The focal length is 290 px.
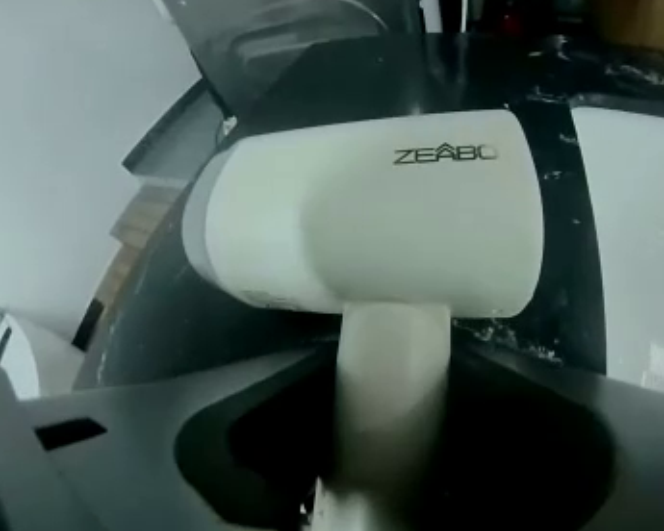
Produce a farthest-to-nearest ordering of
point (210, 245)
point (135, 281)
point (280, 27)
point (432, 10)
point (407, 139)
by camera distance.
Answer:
point (280, 27) → point (432, 10) → point (135, 281) → point (210, 245) → point (407, 139)

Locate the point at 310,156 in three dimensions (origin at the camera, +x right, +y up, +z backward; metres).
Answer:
(-0.007, 0.034, -0.088)

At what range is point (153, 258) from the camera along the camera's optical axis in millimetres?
200

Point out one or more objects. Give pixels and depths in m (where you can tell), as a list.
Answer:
- white hair dryer [374, 220]: 0.077 m
- dark sink counter [537, 126]

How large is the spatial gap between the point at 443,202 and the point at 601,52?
0.271 metres

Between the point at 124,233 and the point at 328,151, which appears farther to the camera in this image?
the point at 124,233

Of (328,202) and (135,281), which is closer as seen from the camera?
(328,202)

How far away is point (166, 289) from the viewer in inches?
7.29

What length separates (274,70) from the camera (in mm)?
497

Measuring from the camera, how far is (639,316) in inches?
3.57

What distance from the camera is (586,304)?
0.102m

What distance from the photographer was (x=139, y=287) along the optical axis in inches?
7.68

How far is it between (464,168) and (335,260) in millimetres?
45

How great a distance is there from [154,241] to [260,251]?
0.156 meters

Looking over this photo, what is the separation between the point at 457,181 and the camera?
0.069 meters

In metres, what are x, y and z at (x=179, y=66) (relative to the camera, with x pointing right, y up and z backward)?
(-0.995, 1.144, -1.472)

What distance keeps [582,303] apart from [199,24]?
0.718m

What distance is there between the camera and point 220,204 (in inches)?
3.84
